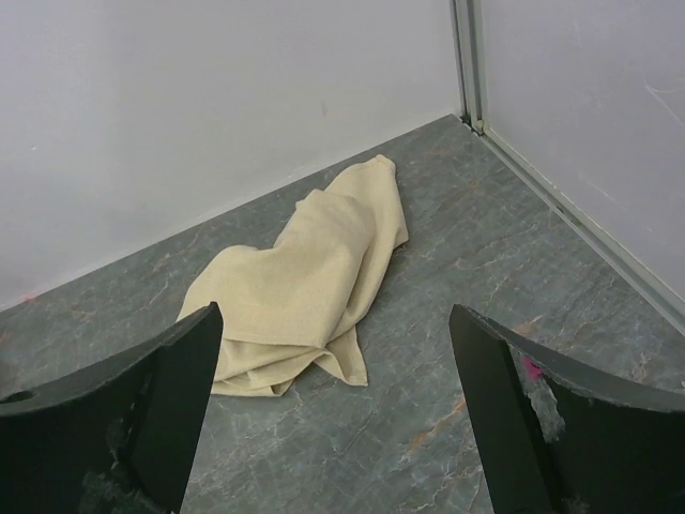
From the camera, how far is point (237, 375)? Answer: about 42.0 centimetres
ok so point (50, 81) and point (82, 384), which one is further away from the camera in this shot Answer: point (50, 81)
How far is point (223, 492) from me, looking through this camera? Answer: about 37.1 centimetres
